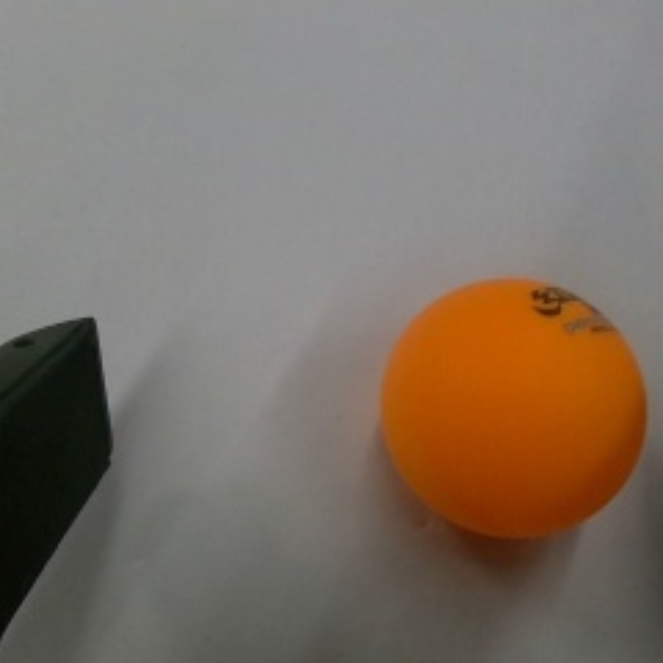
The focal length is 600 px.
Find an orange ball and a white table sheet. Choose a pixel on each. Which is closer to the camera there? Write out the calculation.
Orange ball: pixel (515, 407), depth ≈ 8.0 cm
White table sheet: pixel (305, 167), depth ≈ 13.5 cm
Comparison: 8.0 < 13.5
Closer: orange ball
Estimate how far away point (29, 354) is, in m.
0.07
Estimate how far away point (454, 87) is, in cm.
15.1
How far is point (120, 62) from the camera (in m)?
0.14
